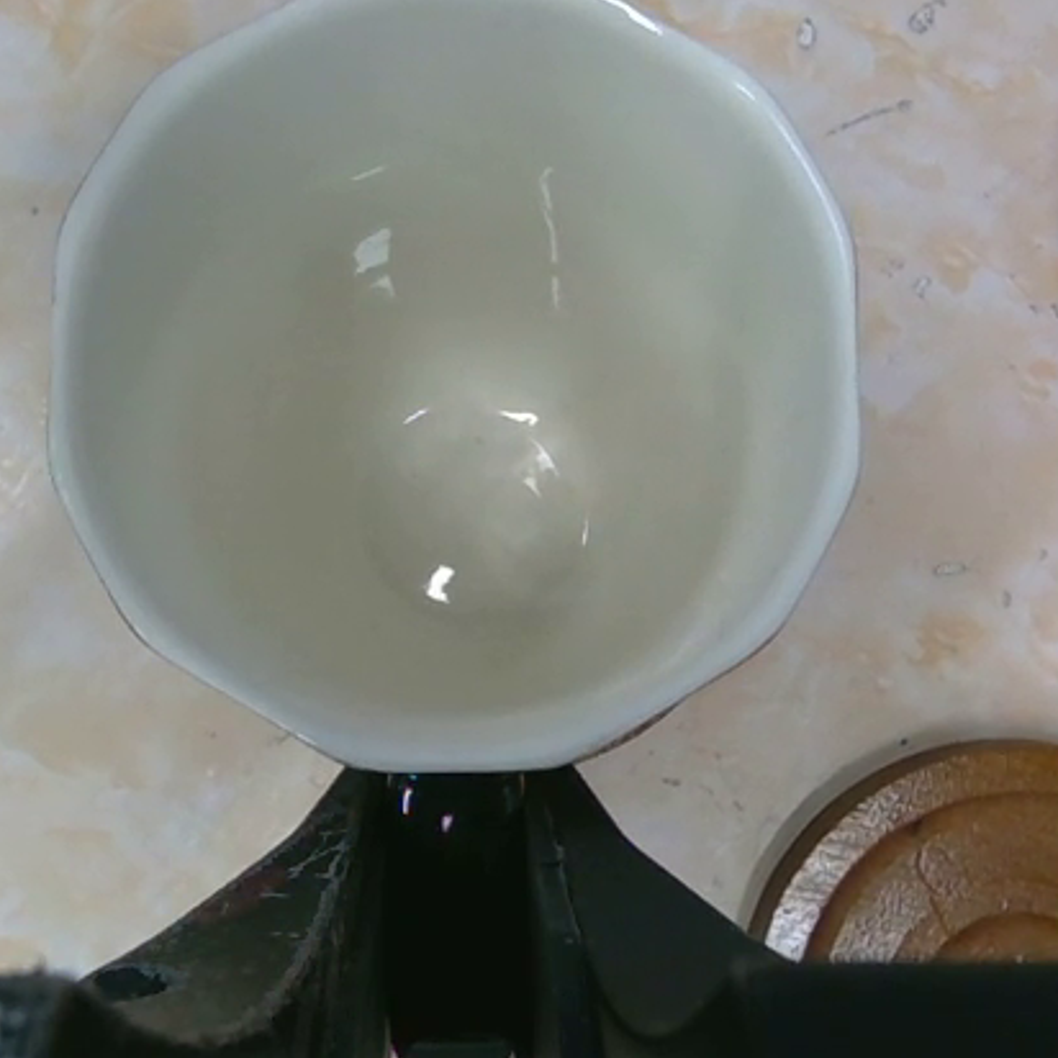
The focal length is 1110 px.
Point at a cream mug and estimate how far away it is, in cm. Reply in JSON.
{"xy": [450, 427], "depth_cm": 14.5}
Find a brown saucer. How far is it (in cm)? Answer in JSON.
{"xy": [1010, 851], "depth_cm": 21.8}
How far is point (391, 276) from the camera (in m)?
0.133
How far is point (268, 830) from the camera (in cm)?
23.2
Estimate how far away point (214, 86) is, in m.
0.112
